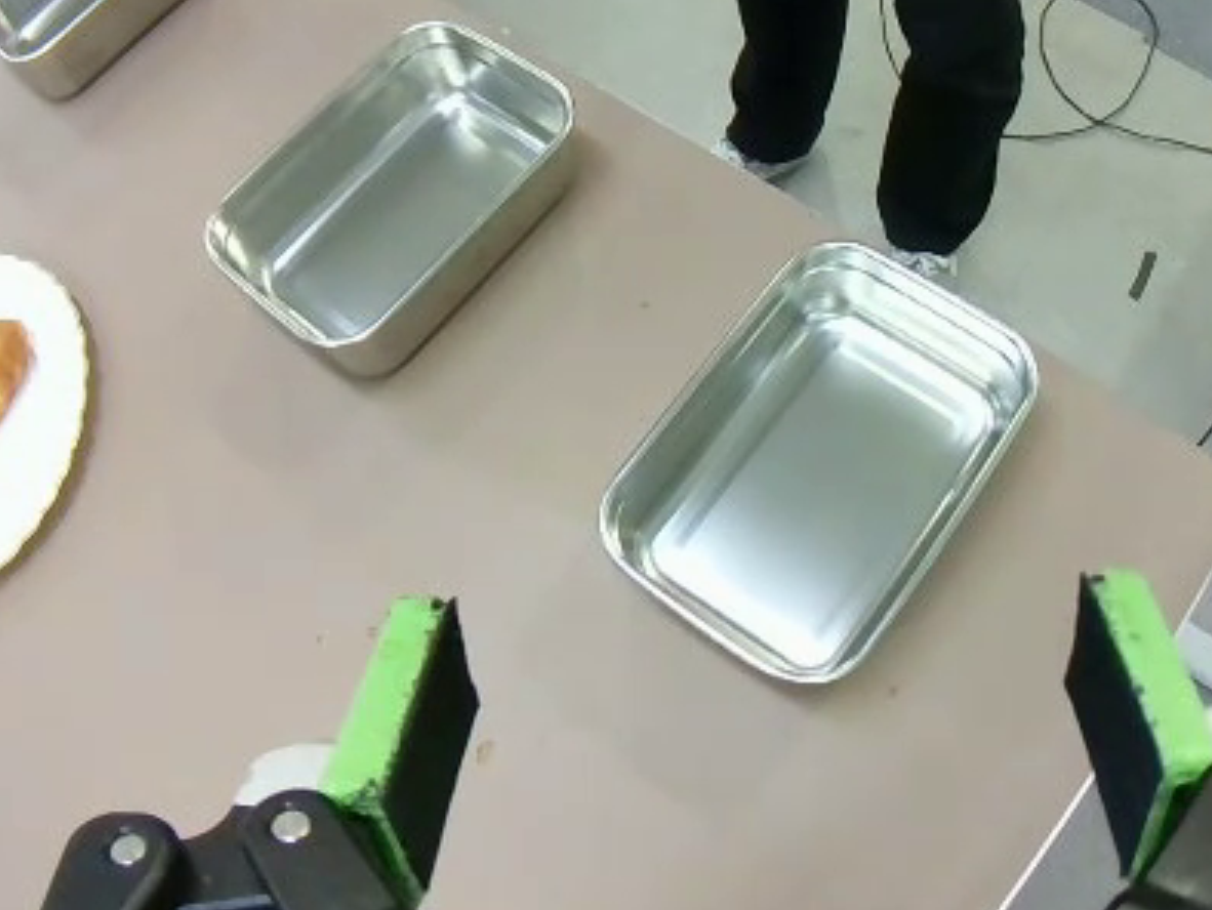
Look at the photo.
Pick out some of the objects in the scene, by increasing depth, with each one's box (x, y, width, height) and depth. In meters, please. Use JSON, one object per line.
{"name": "silver metal tray", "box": [600, 243, 440, 439], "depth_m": 0.515}
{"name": "silver metal tray", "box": [206, 25, 369, 350], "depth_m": 0.600}

